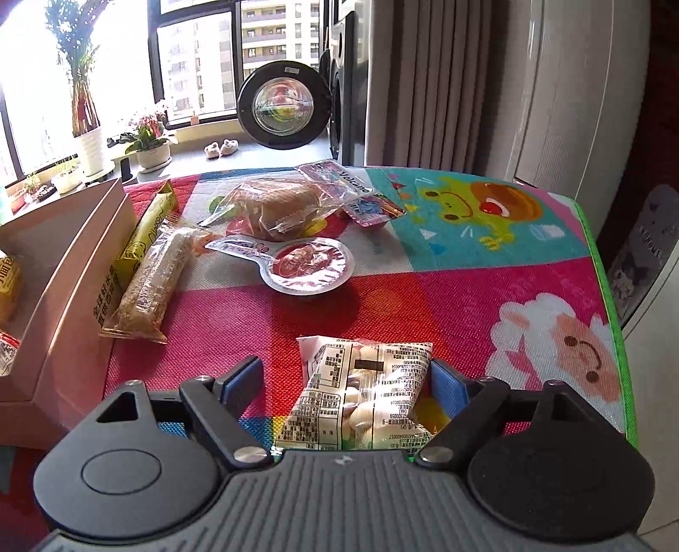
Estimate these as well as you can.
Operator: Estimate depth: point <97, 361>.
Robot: 13.9 centimetres
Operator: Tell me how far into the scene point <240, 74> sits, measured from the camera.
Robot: 186.0 centimetres
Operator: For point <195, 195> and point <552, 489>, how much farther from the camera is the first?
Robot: 26.4 centimetres
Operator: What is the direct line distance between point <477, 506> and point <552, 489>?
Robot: 1.5 centimetres
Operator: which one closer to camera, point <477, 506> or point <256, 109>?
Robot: point <477, 506>
